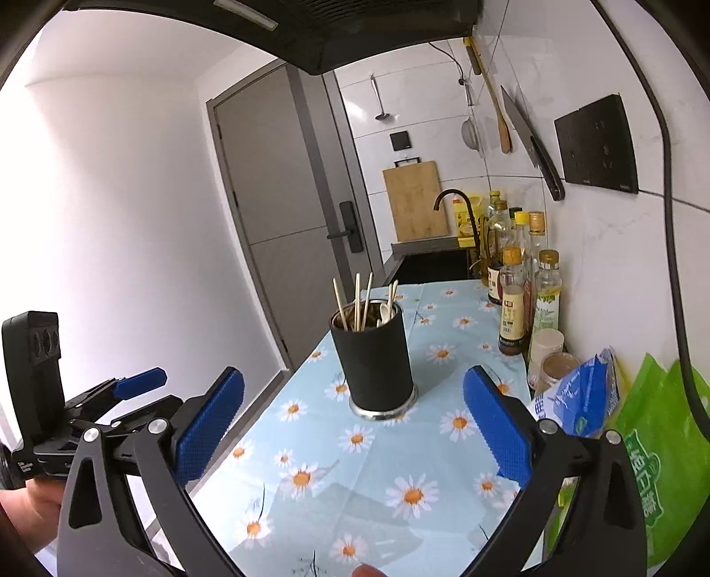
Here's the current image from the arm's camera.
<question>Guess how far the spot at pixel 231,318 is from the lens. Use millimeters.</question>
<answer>About 1665 millimeters</answer>
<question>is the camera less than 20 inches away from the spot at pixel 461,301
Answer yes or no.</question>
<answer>No</answer>
